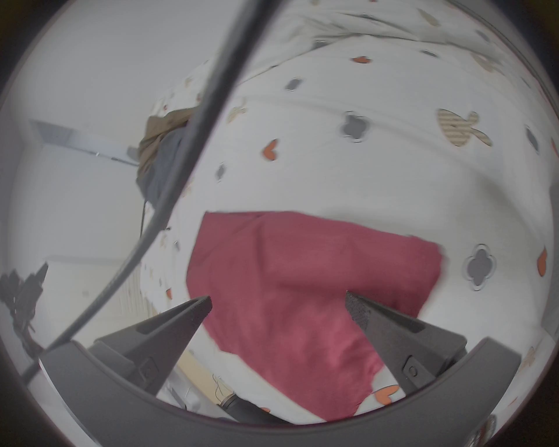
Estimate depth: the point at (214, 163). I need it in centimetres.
Roughly 35.2 cm from the viewpoint.
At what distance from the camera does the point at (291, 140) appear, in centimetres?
Depth: 22.8 cm.
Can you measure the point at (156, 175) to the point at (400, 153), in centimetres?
They're about 61.2 cm apart.
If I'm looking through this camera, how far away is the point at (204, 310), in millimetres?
82 mm from the camera.
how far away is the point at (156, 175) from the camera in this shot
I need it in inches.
Its depth is about 15.8 in.
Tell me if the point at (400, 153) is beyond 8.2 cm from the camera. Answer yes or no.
Yes.
